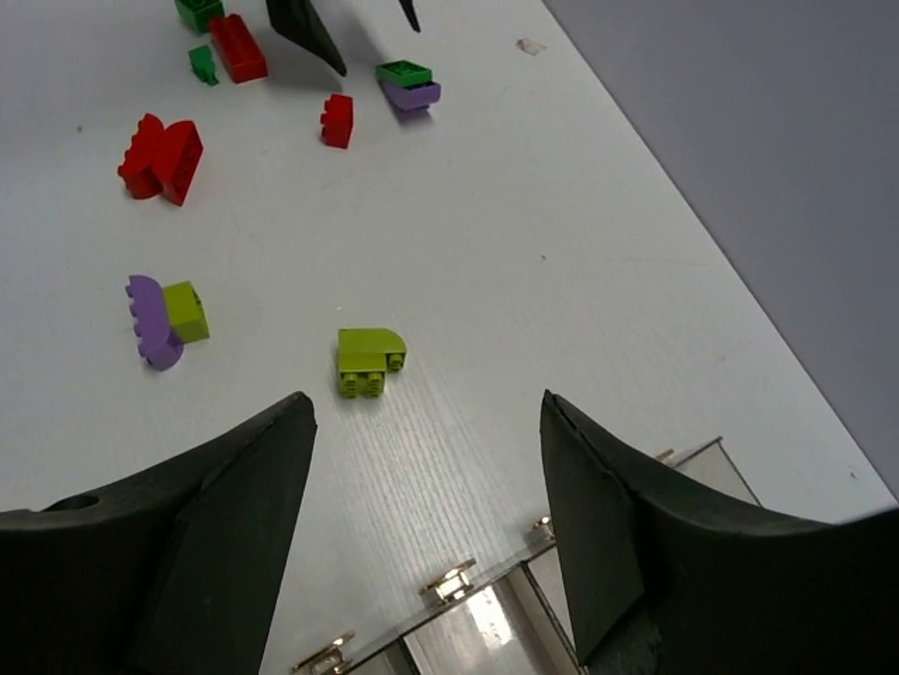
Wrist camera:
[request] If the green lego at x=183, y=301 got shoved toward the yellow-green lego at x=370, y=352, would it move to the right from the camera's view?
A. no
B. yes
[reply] B.
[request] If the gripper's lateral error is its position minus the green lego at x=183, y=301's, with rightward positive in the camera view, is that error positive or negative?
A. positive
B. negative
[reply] A.
